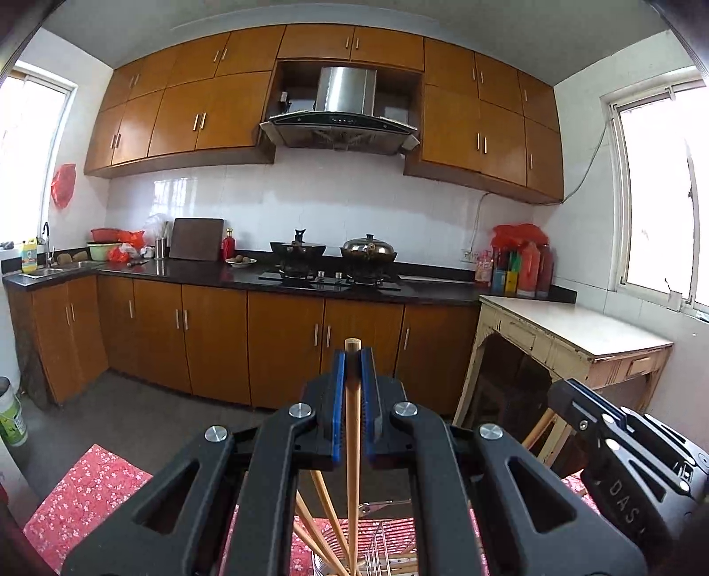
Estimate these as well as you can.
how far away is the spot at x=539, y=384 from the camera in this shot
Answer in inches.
39.3in
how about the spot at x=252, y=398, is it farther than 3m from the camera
no
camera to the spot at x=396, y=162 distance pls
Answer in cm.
163.8cm
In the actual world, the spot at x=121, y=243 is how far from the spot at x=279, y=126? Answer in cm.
139.4cm
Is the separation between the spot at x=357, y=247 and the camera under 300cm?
yes
